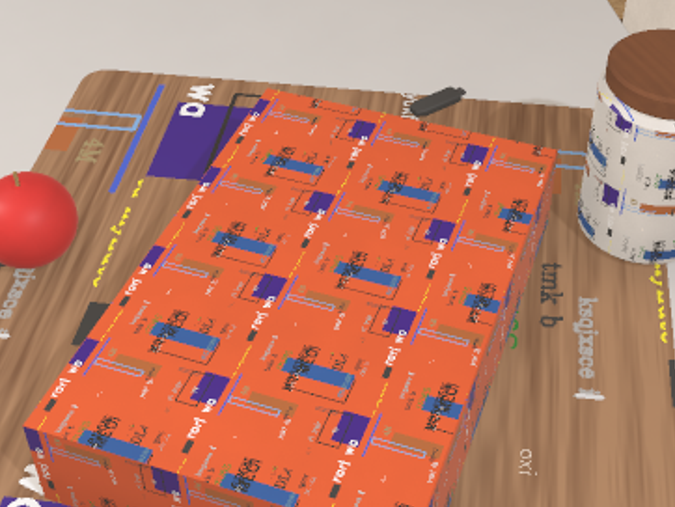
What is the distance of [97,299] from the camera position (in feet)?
2.297

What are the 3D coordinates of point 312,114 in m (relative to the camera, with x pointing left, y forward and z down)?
(0.016, 0.730, -0.089)

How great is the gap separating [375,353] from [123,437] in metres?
0.130

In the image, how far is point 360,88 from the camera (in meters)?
0.854

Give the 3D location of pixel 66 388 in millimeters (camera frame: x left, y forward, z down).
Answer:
(133, 571, 66)

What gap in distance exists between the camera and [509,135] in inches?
31.88

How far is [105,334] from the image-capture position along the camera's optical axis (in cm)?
59.7

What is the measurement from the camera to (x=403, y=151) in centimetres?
70.1

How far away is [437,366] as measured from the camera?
57.7 centimetres

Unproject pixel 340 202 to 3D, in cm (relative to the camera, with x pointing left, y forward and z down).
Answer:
(-0.2, 66.8, -3.0)

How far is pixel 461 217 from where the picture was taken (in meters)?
0.657

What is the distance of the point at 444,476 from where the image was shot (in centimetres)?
54.7

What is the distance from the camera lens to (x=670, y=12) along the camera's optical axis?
4.394ft
